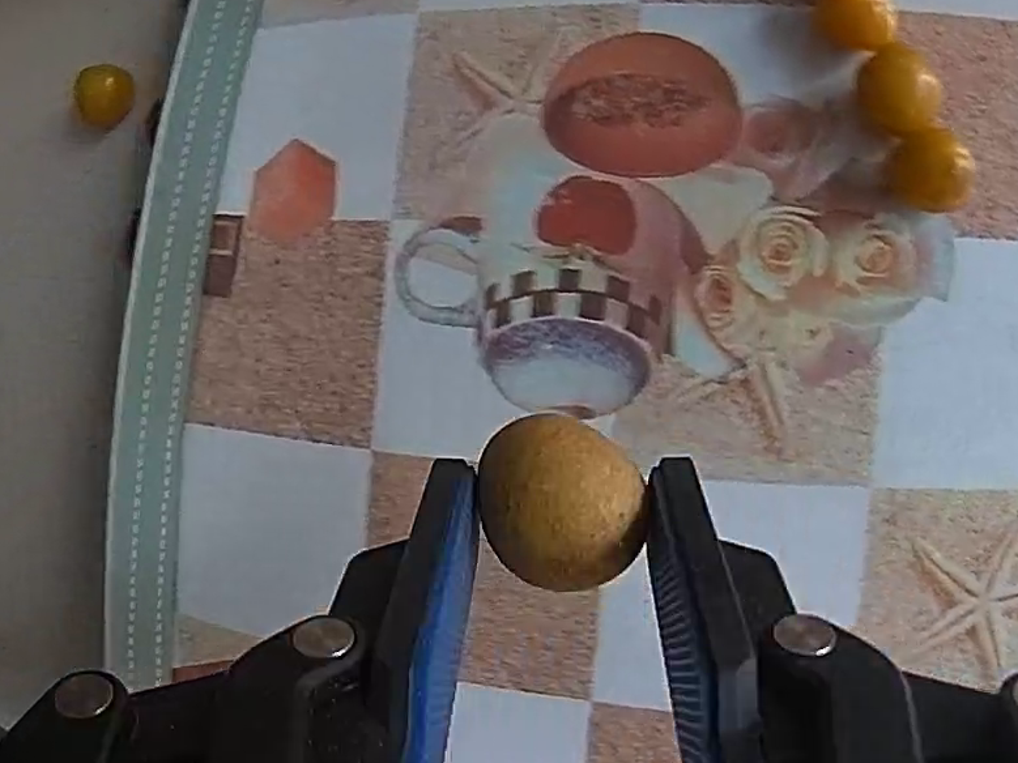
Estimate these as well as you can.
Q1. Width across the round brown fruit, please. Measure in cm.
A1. 2.3 cm.

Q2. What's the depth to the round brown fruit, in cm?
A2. 10.7 cm.

